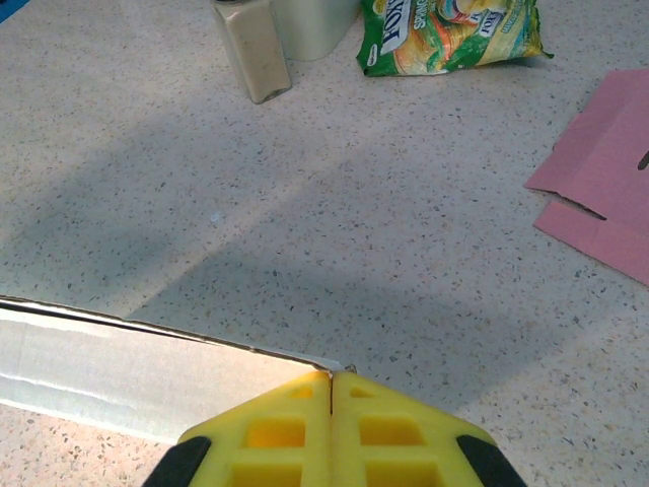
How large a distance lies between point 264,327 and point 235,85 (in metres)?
0.25

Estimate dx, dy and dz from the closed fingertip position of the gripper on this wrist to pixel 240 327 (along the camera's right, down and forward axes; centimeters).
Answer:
(-5.7, 1.7, 16.4)

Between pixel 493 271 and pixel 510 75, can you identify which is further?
pixel 510 75

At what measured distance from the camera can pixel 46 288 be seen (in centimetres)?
29.2

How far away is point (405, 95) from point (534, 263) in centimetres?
18.5

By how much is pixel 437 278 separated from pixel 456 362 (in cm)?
5.5

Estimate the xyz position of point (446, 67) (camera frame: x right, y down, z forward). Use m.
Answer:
(0.106, -0.159, 0.348)

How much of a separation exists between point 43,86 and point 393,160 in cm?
39.9

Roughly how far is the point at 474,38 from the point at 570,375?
0.27 m

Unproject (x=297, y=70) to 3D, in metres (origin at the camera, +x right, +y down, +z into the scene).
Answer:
(-0.028, -0.174, 0.388)

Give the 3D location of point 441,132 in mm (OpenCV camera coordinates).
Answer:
(94, -94, 323)

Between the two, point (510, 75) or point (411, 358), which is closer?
point (411, 358)

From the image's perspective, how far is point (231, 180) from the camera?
1.065ft

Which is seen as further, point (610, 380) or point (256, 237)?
point (256, 237)

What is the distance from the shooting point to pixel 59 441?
0.766 feet

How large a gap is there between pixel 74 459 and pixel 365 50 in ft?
1.30

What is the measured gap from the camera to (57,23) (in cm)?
50.2

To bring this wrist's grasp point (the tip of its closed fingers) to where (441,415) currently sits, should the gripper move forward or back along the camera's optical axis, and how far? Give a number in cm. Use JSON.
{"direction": "back", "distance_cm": 2.3}

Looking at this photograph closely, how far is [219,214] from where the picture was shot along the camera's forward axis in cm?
30.8

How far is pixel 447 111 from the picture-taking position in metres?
0.33

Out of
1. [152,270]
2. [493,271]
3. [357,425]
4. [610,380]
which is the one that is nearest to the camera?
[357,425]

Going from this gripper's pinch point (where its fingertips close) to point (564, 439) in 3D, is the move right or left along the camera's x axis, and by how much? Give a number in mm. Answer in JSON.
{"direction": "right", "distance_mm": 121}

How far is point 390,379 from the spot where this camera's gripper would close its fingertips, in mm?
147

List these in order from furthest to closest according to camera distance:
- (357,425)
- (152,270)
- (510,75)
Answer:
(510,75) → (152,270) → (357,425)

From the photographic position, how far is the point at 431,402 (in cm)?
22.0

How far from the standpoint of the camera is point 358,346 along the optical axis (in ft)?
0.79

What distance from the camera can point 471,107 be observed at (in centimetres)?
33.3
